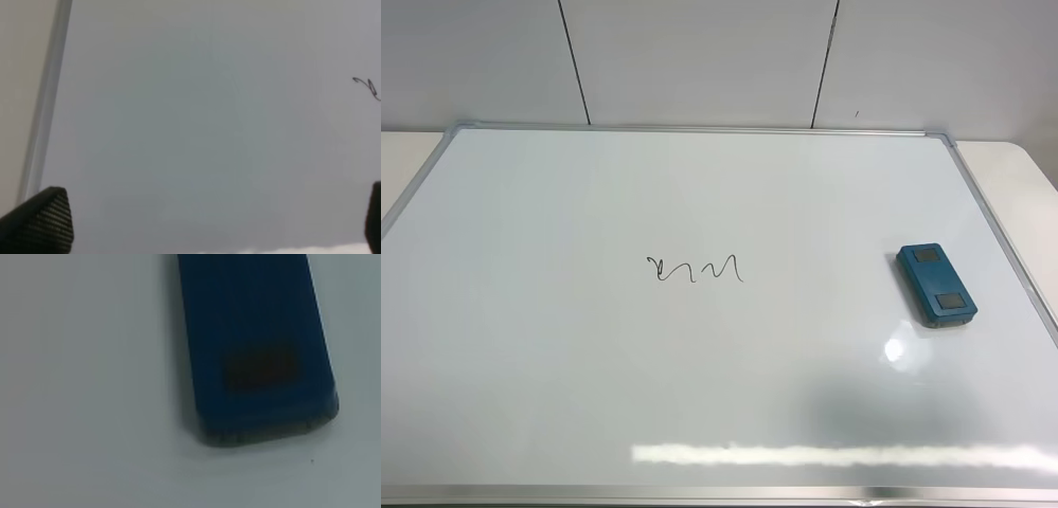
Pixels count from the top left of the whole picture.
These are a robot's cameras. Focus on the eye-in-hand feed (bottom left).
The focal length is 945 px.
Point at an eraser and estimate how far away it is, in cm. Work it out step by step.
Pixel: (252, 310)
Endpoints: (185, 328), (315, 304)
Size in the image = √((315 - 185)² + (328 - 304)²) = 132 px
Physical size ≈ 5.5 cm
Distance = focal length · physical size / size in the image = 945 · 5.5 / 132 = 39.4 cm
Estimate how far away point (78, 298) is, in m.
0.43
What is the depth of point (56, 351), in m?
0.42
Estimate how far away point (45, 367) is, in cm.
41.2
